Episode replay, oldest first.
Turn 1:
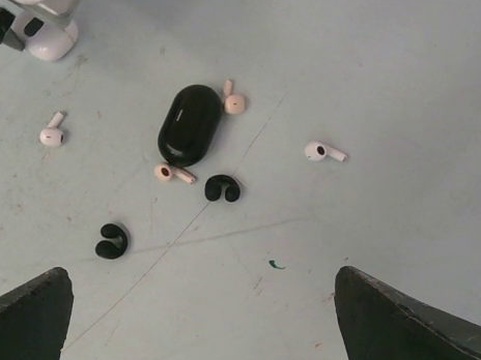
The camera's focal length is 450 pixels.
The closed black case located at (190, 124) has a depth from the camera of 13.1 inches.
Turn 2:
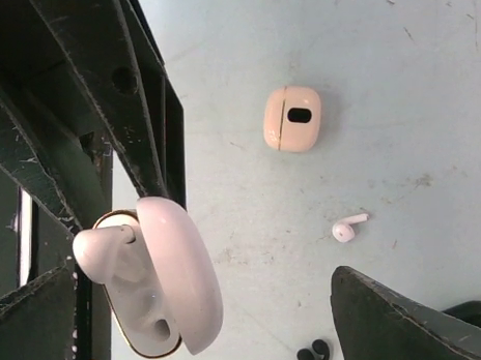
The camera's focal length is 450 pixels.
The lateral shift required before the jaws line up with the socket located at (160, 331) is 0.5 inches to the left.
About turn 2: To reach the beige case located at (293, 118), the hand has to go right.
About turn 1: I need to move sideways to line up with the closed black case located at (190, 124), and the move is 0.3 inches to the left.
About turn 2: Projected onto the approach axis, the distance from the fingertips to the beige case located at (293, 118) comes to 8.4 inches.
